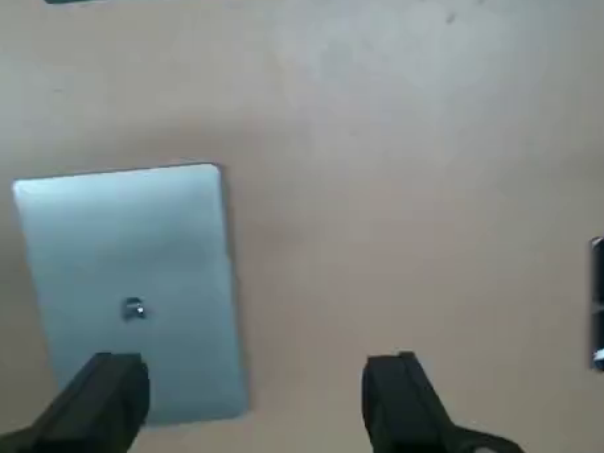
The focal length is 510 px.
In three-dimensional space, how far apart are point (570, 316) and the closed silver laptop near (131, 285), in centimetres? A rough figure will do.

50 cm

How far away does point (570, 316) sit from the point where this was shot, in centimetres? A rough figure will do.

61 cm

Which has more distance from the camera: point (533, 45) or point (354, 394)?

point (354, 394)

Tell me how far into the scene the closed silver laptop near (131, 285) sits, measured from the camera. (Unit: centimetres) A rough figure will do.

55 cm

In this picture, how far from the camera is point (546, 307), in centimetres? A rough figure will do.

60 cm

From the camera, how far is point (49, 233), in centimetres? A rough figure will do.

53 cm

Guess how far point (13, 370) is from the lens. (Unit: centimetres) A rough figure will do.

58 cm

